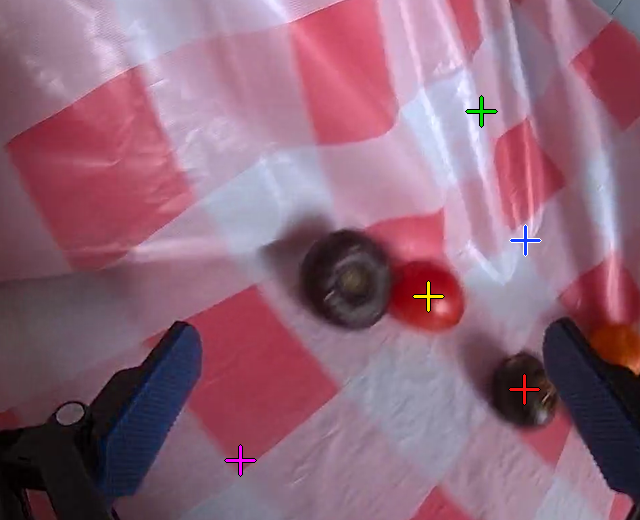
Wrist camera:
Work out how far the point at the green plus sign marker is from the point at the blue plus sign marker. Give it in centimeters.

9.5 cm

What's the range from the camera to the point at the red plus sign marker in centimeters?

17.7 cm

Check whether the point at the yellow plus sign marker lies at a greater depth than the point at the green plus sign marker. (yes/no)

No

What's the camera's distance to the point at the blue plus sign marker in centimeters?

25.3 cm

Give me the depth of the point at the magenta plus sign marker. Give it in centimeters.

13.1 cm

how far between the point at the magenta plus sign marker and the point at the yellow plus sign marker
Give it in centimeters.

10.7 cm

